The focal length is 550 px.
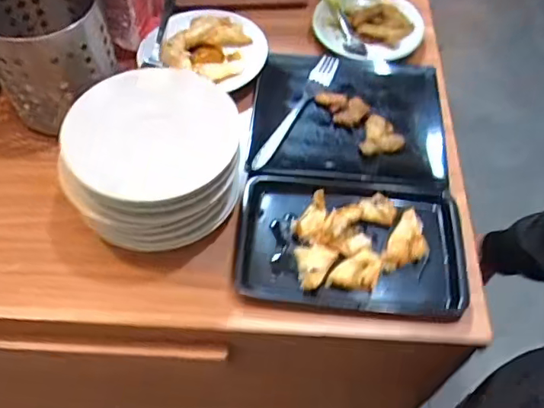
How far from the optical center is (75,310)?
47.8cm

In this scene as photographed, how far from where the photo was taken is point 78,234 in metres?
0.523

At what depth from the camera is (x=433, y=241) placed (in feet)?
1.730

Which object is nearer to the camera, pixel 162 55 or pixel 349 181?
pixel 349 181

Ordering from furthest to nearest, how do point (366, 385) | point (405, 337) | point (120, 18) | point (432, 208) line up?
point (366, 385) > point (120, 18) > point (432, 208) > point (405, 337)

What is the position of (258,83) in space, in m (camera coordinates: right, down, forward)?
(-0.015, -0.136, 0.616)

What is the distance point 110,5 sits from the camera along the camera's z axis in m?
0.591

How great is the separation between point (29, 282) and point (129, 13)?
0.316 m

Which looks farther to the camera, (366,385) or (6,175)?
(366,385)

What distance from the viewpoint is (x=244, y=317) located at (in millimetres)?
480

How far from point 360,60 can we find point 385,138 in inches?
4.71

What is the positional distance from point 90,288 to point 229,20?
14.25 inches

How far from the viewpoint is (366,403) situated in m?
1.102

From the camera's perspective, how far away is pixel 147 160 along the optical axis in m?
0.460

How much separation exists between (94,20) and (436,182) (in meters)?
0.367

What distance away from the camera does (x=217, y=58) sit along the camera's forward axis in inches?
25.86

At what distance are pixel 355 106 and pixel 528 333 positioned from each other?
0.604 metres

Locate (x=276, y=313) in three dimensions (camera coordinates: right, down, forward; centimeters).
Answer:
(0.4, 9.7, 48.4)

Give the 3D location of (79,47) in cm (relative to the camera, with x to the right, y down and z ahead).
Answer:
(-17.9, -14.6, 51.0)

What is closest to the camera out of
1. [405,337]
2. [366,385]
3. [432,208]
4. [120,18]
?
[405,337]

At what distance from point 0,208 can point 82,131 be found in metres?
0.155

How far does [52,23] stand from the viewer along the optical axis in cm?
60.0

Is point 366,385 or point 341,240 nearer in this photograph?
point 341,240
